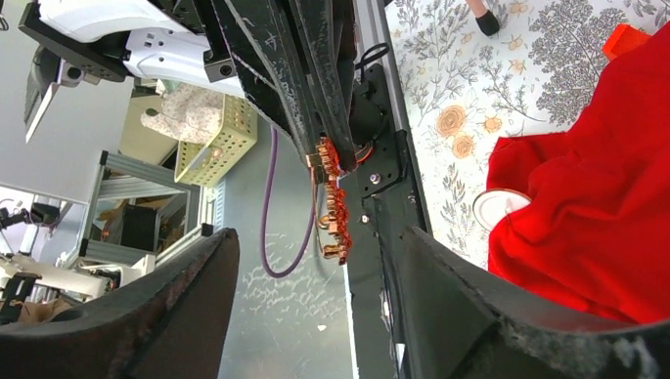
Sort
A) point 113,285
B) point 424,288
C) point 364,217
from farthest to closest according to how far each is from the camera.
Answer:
point 113,285 → point 364,217 → point 424,288

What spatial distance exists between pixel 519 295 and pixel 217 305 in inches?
2.82

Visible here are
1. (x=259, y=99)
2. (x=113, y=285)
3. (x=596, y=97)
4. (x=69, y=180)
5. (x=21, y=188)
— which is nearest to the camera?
(x=259, y=99)

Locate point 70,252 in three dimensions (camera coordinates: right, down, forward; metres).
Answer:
(-1.321, 0.316, 2.065)

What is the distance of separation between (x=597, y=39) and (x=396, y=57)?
0.27 m

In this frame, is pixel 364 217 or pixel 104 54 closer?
pixel 104 54

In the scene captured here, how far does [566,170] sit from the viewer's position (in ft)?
0.93

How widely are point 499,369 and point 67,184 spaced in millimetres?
2413

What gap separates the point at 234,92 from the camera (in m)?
0.50

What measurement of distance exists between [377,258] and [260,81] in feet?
1.17

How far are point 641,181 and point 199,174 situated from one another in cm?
76.6

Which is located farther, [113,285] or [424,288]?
[113,285]

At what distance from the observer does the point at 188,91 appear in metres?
0.90

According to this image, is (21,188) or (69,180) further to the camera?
(69,180)

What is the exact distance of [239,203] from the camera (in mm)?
832

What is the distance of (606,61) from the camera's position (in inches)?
15.13

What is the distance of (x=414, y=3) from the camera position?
0.61m

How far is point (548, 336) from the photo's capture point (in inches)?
1.94

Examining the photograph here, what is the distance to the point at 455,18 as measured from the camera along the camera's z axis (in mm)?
539

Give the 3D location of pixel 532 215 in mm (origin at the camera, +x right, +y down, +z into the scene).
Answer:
(126, 16, 274)

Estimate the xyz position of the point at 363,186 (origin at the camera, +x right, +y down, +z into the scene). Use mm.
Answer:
(37, -5, 568)

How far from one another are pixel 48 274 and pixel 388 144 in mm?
905

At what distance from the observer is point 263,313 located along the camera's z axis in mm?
667
